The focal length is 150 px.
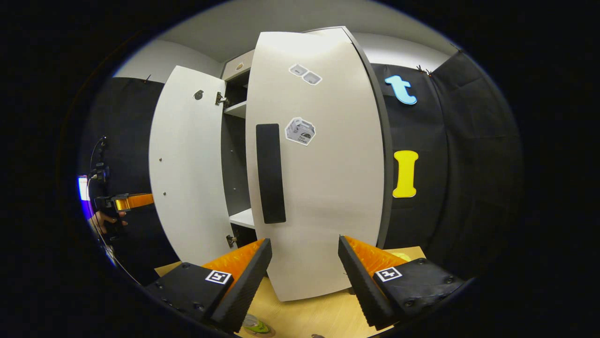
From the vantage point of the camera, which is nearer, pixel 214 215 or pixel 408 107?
pixel 214 215

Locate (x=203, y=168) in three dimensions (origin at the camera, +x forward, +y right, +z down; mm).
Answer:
(400, -306, -15)

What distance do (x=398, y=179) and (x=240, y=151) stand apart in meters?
0.891

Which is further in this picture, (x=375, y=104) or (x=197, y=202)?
(x=197, y=202)

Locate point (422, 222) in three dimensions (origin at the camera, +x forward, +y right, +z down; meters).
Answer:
(0.735, 0.850, 0.394)

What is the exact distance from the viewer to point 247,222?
0.452 metres

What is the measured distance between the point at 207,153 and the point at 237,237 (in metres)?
0.377

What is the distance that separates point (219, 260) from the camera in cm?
8.7

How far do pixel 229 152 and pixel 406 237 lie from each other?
1.222 meters

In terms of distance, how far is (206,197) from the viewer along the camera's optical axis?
405mm

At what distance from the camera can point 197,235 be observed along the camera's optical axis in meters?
0.350

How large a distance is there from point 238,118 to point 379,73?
40.51 inches

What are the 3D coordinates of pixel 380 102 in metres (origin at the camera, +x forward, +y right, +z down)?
(0.227, 0.153, -0.153)

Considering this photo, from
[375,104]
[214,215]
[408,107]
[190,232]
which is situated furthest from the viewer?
[408,107]

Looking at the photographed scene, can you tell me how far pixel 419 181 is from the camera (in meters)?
0.735

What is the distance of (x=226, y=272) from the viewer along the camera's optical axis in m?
0.073

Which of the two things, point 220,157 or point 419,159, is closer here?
point 220,157

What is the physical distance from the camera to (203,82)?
349 mm

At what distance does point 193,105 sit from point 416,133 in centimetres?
113.3

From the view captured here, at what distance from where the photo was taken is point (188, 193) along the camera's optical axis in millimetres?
343

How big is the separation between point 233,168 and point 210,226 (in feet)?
0.850

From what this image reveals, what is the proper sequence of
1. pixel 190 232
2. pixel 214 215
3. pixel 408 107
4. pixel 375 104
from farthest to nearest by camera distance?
pixel 408 107 → pixel 214 215 → pixel 190 232 → pixel 375 104

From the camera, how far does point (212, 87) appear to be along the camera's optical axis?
1.285 ft
